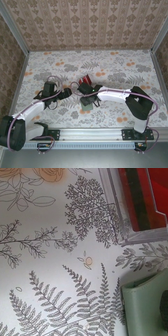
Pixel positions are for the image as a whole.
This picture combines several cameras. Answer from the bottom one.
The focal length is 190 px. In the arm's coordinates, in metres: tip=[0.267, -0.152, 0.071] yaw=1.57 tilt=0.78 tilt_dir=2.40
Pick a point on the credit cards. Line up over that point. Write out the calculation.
Credit cards: at (161, 181)
Going straight down, the gripper lands at: (25, 283)
Error right in the picture: about 0.111 m
Error up in the picture: about 0.084 m
Picture right, in the arm's axes = (cos(yaw), sin(yaw)) = (cos(1.57), sin(1.57)) = (0.001, 1.000)
Picture up, in the arm's axes = (-sin(yaw), cos(yaw)) = (-1.000, 0.001)
Move = error right * picture right + error up * picture up = 0.111 * (0.001, 1.000) + 0.084 * (-1.000, 0.001) = (-0.084, 0.111) m
Target = tip + move = (0.267, -0.152) + (-0.084, 0.111) = (0.183, -0.041) m
Distance to move = sqrt((-0.084)^2 + 0.111^2) = 0.139 m
Lined up before the move (within 0.02 m)? 0.139 >= 0.02, so no
